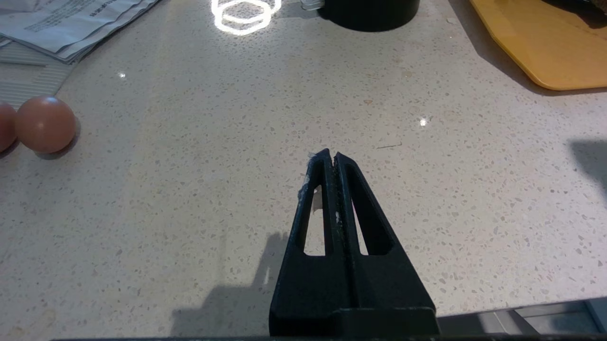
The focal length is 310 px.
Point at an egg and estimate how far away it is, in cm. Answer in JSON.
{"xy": [45, 121], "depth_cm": 28.3}
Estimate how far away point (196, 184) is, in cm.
28.0
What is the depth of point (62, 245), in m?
0.254
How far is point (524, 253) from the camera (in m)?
0.246
